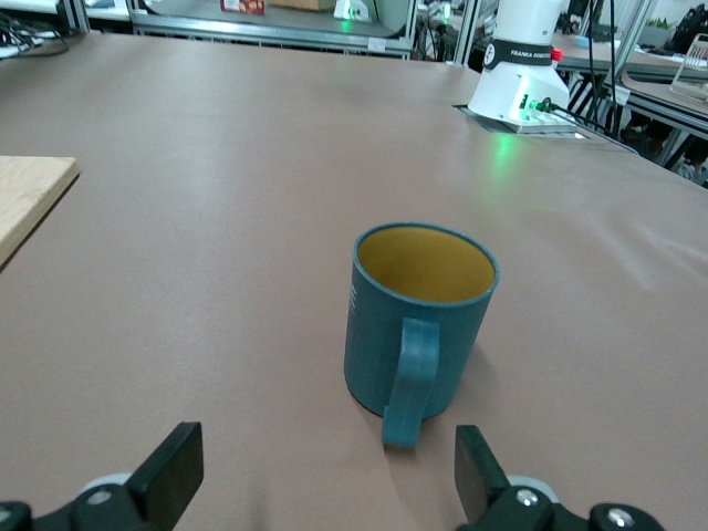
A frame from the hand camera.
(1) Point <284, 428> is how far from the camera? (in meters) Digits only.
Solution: 0.243
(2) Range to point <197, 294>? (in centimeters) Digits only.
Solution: 33.0
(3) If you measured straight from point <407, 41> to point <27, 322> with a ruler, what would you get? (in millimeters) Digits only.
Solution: 1890
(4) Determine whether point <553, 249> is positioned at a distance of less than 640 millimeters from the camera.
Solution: yes
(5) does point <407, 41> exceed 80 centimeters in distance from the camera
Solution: yes
